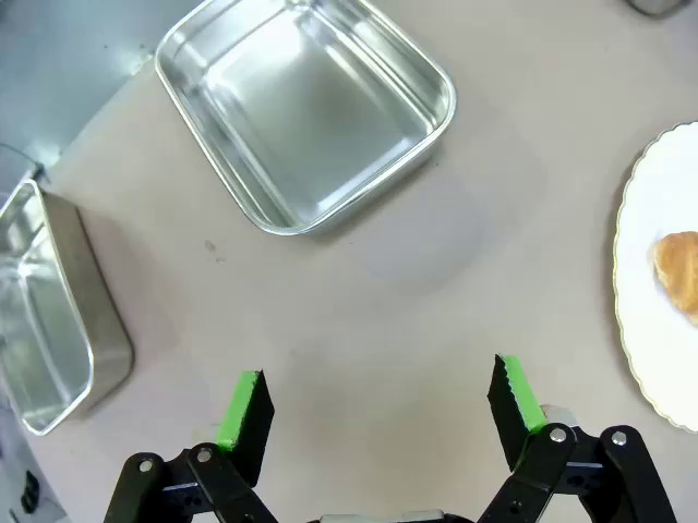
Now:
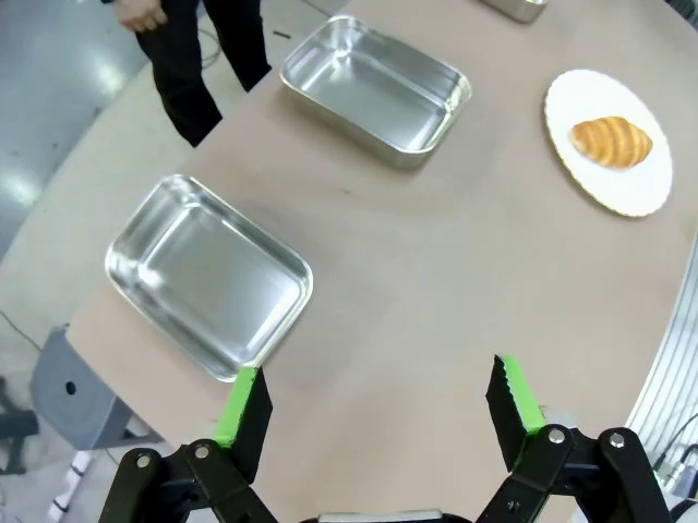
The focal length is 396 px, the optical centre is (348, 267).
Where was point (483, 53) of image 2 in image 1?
[553, 51]
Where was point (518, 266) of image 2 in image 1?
[432, 457]
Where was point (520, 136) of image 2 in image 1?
[558, 227]
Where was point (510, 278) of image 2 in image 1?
[409, 469]
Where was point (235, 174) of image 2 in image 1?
[108, 180]
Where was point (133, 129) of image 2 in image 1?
hidden
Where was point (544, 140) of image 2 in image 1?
[603, 246]
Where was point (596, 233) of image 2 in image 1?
hidden
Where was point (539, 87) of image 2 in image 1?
[636, 140]
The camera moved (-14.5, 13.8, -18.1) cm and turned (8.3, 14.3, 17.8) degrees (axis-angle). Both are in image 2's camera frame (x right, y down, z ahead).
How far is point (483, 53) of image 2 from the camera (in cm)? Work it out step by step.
Same point in image 1: (553, 51)
Lens distortion: too large to triangulate
Depth ≈ 45.7 cm
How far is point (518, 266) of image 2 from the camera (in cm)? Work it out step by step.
Same point in image 1: (432, 457)
Lens distortion: too large to triangulate
Depth ≈ 39.8 cm
